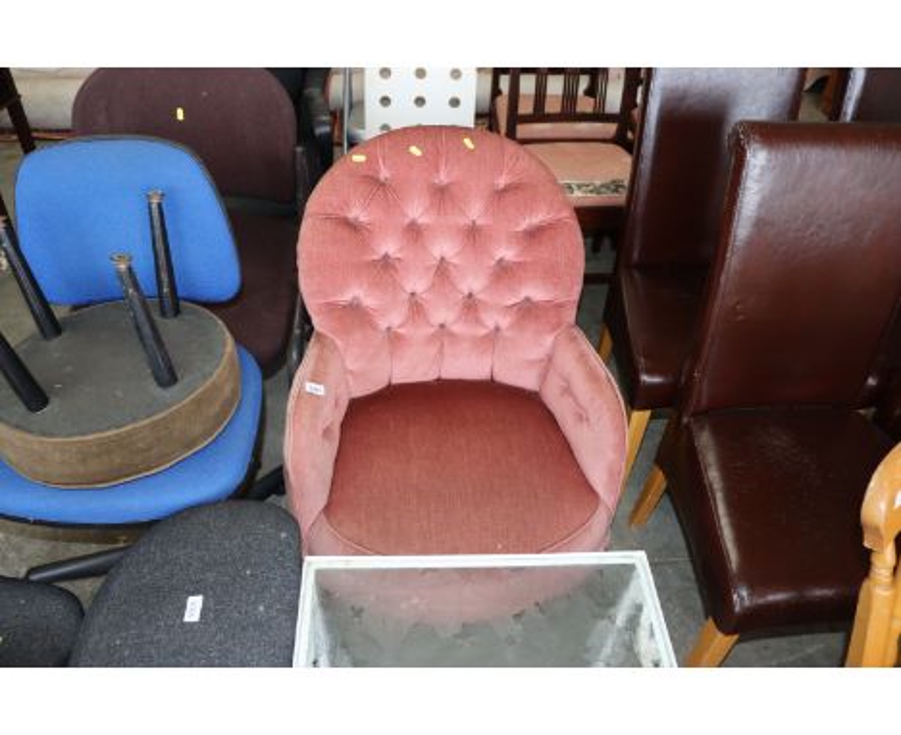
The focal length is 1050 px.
Prompt: Tell me if the button tufted chair back located at (439,260) would slide into a 0.8 m opening without touching the sides.
Response: Yes.

Prompt: What length does the pink upholstered button back chair located at (447,358) have? Answer in a sentence.
Response: The true length of the pink upholstered button back chair located at (447,358), not its pixel size, is 0.80 m.

Prompt: Could you tell me the width of the pink upholstered button back chair located at (447,358)? Answer in a sentence.
Response: The pink upholstered button back chair located at (447,358) measures 0.55 m across.

